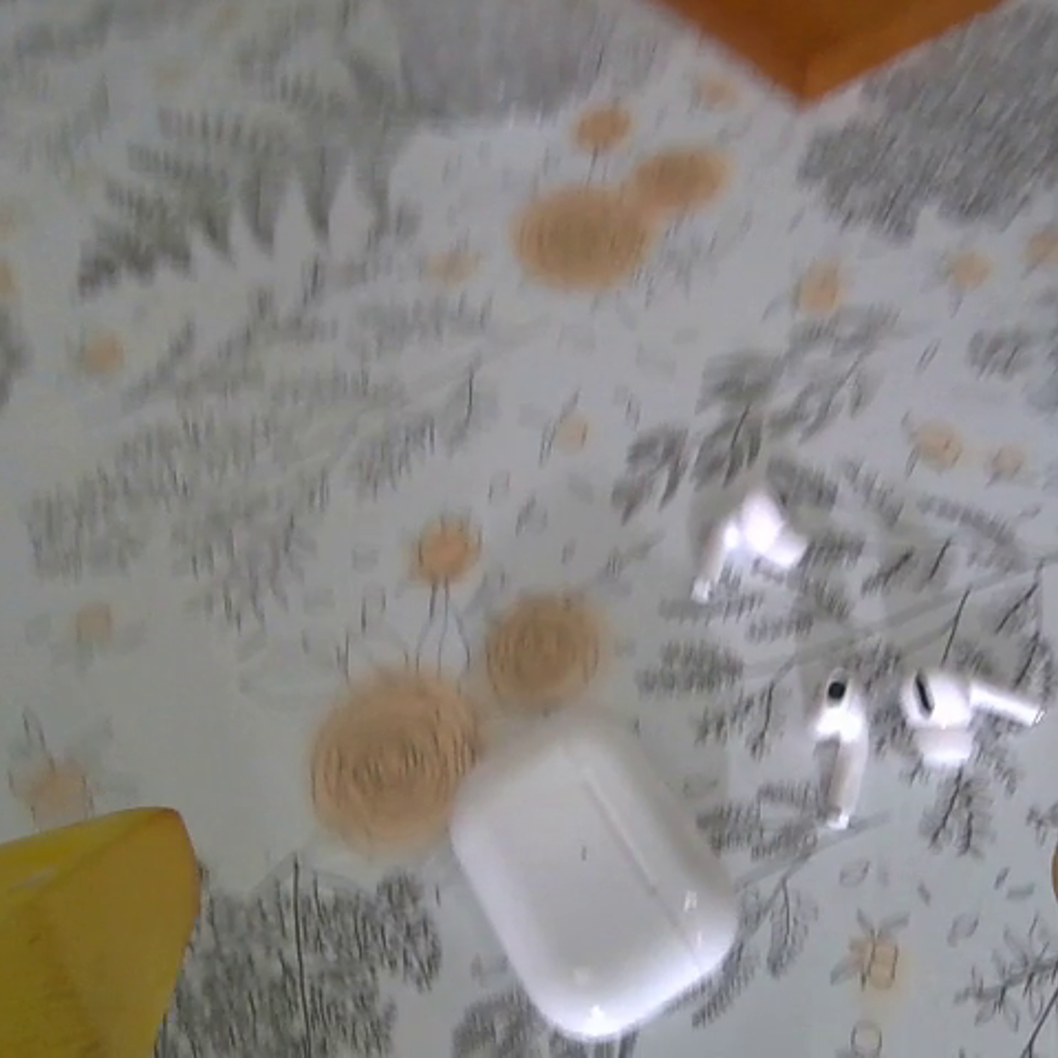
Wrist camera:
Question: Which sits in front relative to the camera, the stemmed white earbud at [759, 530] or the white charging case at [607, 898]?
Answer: Closer: the white charging case

